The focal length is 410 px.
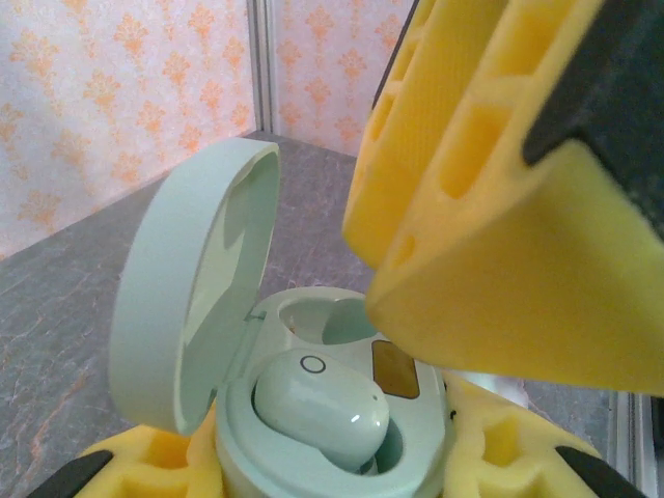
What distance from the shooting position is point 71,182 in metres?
0.59

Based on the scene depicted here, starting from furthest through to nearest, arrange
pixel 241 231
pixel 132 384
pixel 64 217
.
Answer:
1. pixel 64 217
2. pixel 241 231
3. pixel 132 384

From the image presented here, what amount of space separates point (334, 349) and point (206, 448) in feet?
0.09

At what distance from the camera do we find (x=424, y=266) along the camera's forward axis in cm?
4.7

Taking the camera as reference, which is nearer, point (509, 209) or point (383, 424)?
point (509, 209)

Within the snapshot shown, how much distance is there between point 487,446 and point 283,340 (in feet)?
0.13

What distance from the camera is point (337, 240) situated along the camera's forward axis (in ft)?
1.93

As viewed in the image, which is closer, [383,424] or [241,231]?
[383,424]

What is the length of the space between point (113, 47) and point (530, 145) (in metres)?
0.70

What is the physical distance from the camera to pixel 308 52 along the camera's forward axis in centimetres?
79.0

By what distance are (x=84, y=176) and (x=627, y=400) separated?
2.421 ft

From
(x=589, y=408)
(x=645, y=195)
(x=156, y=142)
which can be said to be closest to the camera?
(x=645, y=195)

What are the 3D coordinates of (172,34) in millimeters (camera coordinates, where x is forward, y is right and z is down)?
(658, -251, -350)

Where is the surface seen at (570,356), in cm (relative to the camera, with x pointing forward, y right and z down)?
(4.5, 2.7, 1.2)

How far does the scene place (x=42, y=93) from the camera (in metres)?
0.52

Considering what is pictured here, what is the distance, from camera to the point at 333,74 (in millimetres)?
787

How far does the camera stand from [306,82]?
82.6 cm

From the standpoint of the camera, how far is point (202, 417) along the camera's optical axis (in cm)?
6.8

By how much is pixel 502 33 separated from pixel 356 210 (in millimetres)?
43

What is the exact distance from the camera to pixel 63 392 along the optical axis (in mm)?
384

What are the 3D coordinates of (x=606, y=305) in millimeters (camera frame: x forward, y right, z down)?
(37, 25, 5)

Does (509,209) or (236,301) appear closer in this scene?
(509,209)

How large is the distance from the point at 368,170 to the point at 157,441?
0.203ft
